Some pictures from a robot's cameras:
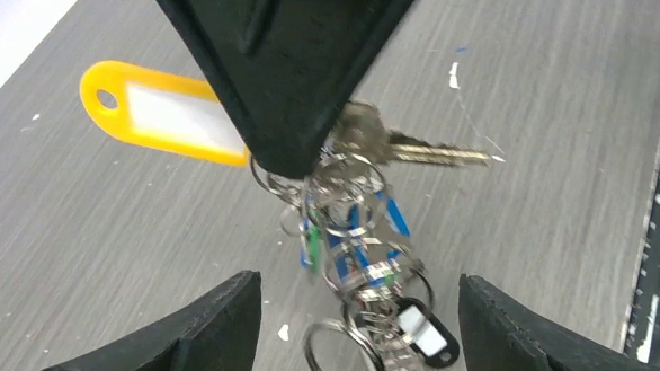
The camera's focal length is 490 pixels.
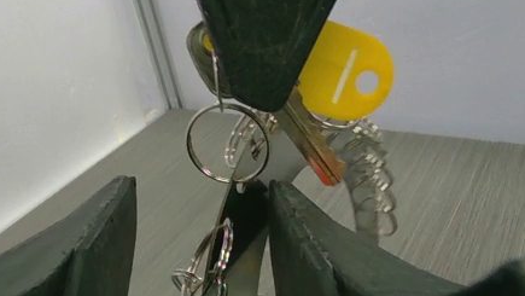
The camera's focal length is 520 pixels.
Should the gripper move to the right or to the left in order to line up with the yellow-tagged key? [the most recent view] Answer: Right.
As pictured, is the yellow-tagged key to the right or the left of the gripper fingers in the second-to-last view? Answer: Left.
